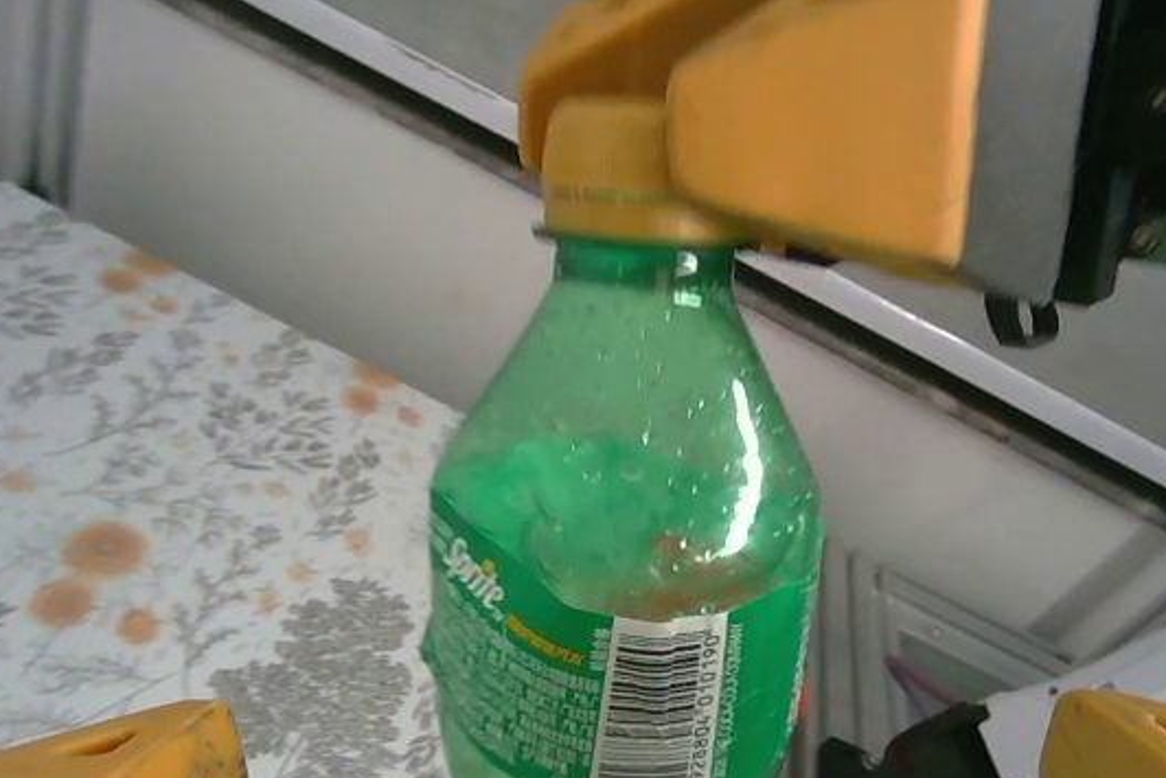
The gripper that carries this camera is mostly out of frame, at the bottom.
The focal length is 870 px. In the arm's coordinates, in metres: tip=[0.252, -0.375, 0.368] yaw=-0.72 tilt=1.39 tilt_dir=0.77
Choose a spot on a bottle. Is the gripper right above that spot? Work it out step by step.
Bottle: at (623, 616)
Where the gripper would land: below the picture
Gap right in the picture ≈ -0.002 m
Gap up in the picture ≈ 0.017 m
Picture right, in the arm's axes = (cos(yaw), sin(yaw)) = (cos(-0.72), sin(-0.72)) = (0.752, -0.659)
Picture up, in the arm's axes = (-sin(yaw), cos(yaw)) = (0.659, 0.752)
Move = gap right × picture right + gap up × picture up = -0.002 × (0.752, -0.659) + 0.017 × (0.659, 0.752) = (0.010, 0.014) m
Goal = tip + move = (0.252, -0.375) + (0.010, 0.014) = (0.262, -0.361) m
Length of the move = √(0.010² + 0.014²) = 0.017 m
Lined up (within 0.02 m)? 0.017 < 0.02, so yes
